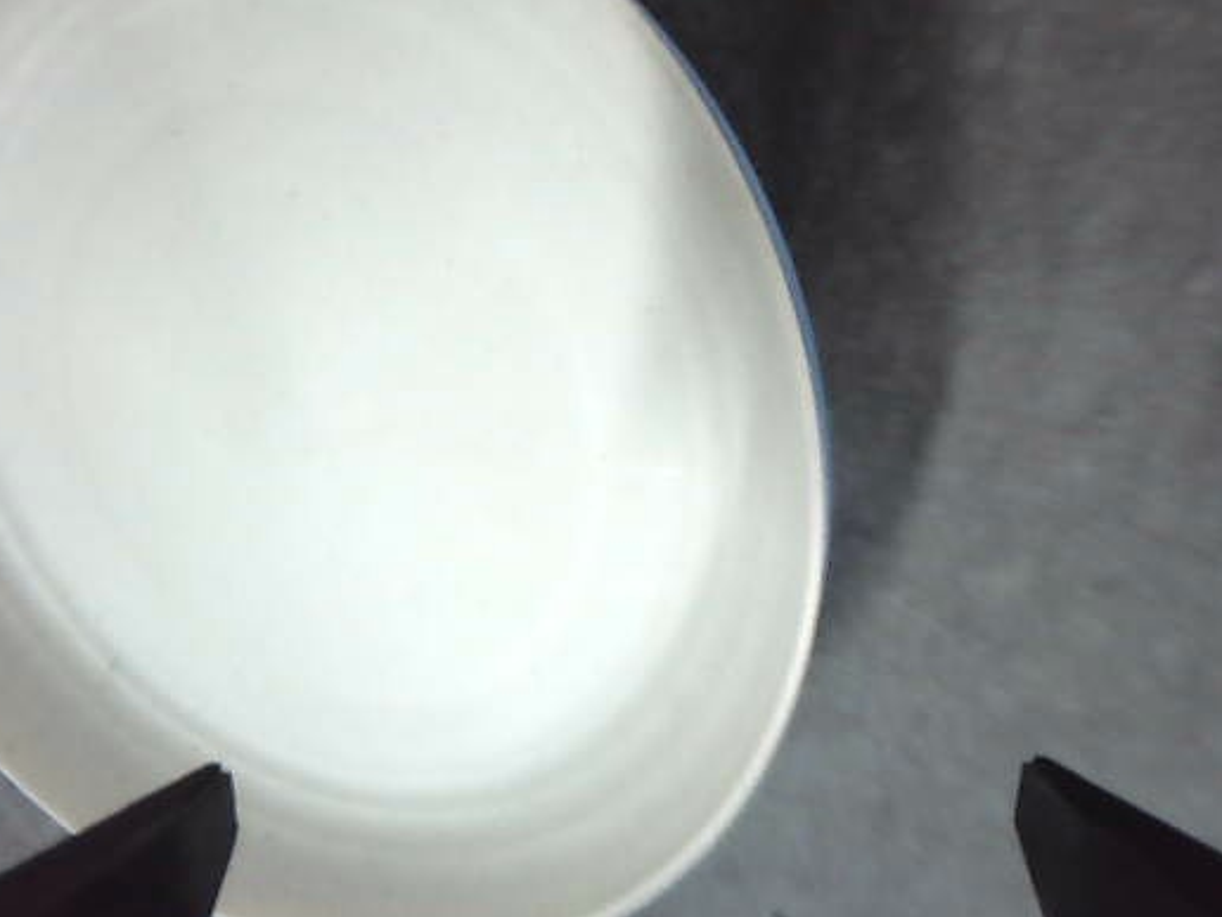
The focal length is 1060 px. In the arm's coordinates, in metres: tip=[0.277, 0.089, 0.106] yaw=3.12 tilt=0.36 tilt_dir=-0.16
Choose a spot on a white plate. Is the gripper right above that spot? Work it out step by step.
White plate: pixel (325, 449)
Spot straight below the gripper: (759, 608)
Error right in the image ≈ -0.093 m
Error up in the image ≈ 0.015 m
Image right, in the arm's axes = (cos(yaw), sin(yaw)) = (cos(3.12), sin(3.12)) = (-1.000, 0.022)
Image up, in the arm's axes = (-sin(yaw), cos(yaw)) = (-0.022, -1.000)
Move = error right × image right + error up × image up = -0.093 × (-1.000, 0.022) + 0.015 × (-0.022, -1.000) = (0.093, -0.017) m
Target = tip + move = (0.277, 0.089) + (0.093, -0.017) = (0.370, 0.072) m
Distance to move = √(0.093² + (-0.017)²) = 0.095 m
Lined up (within 0.02 m)? 0.095 ≥ 0.02, so no
